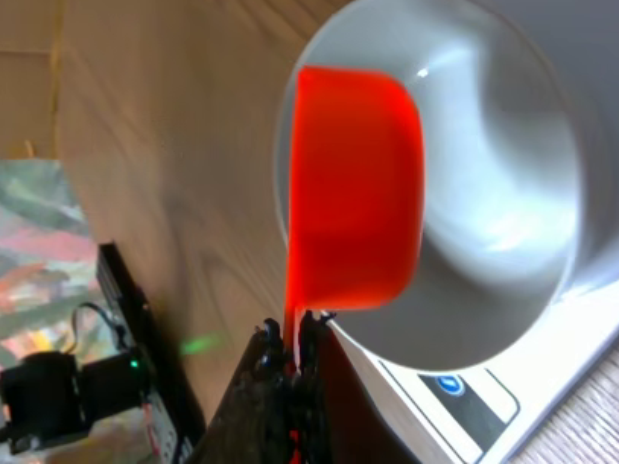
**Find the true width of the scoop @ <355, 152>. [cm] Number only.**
2.9

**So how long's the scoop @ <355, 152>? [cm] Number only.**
5.5

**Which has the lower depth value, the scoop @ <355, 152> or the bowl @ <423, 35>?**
scoop

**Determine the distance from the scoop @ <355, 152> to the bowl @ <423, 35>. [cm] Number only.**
8.8

